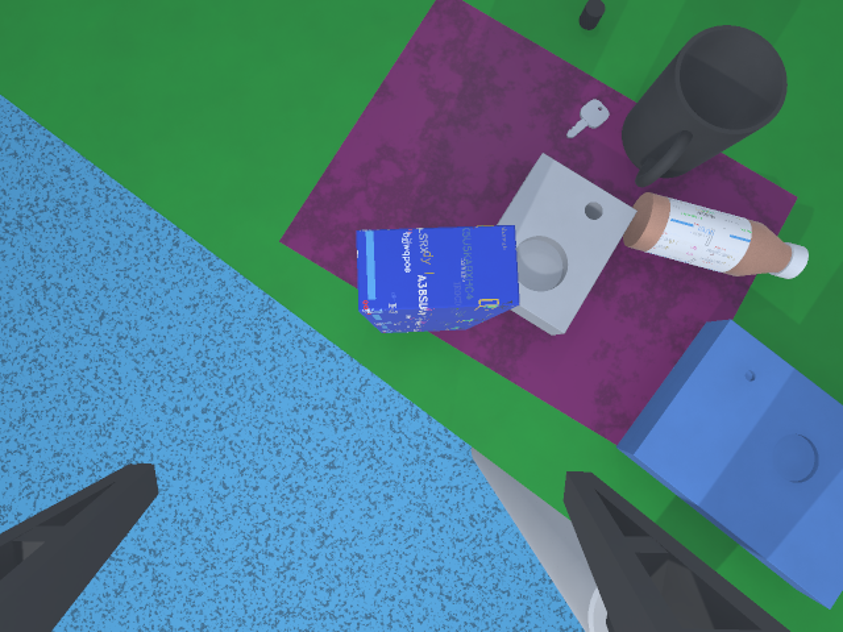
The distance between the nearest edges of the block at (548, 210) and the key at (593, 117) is 4.4 centimetres.
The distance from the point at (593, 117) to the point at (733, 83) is 11.2 centimetres.
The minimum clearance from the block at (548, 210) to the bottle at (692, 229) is 0.6 centimetres.
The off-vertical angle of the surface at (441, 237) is 90°.
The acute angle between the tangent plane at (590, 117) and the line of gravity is 89°.
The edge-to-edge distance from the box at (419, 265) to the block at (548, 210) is 0.6 centimetres.
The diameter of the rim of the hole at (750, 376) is 0.9 centimetres.
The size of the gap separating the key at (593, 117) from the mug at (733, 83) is 1.6 centimetres.
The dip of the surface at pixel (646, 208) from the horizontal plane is 89°.
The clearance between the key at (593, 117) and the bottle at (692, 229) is 8.1 centimetres.
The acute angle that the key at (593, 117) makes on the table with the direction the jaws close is 41°.
